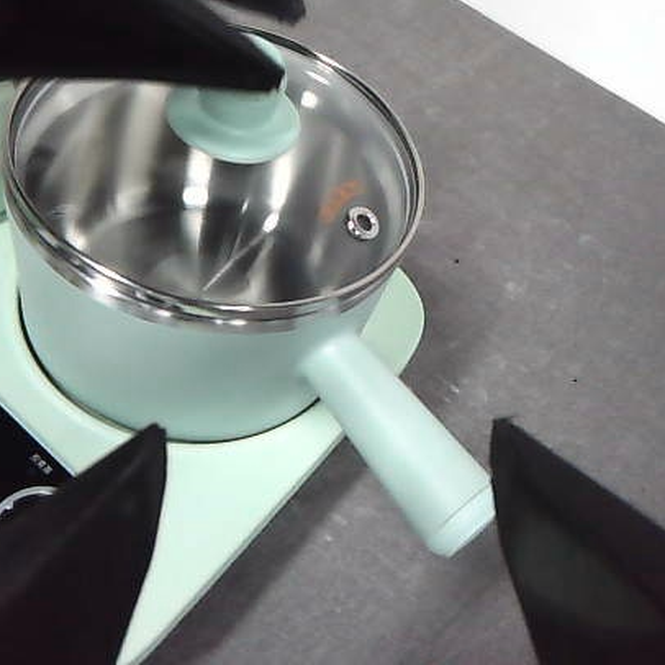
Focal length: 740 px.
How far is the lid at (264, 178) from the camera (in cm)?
28.5
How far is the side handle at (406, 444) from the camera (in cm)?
24.7
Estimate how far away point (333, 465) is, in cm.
37.0
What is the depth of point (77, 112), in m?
0.283
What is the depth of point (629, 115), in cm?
65.2
